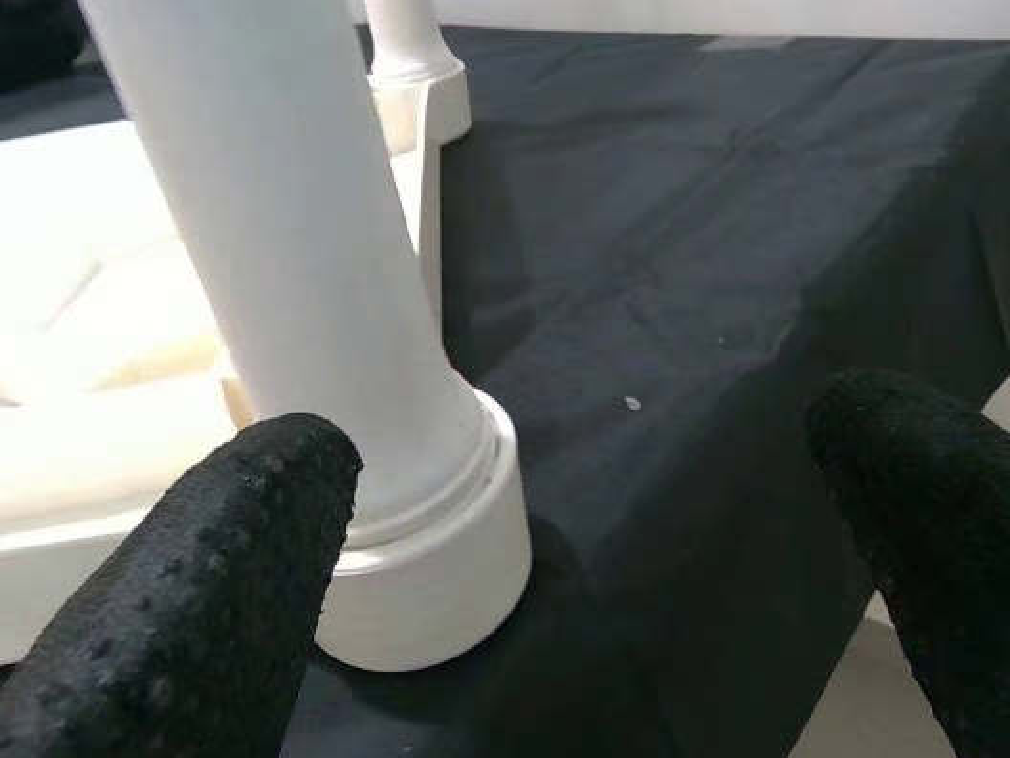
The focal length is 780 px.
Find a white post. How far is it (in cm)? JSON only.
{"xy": [215, 6], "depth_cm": 11.8}
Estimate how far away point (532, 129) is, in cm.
45.2
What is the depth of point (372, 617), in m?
0.162
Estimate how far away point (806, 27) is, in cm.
59.2
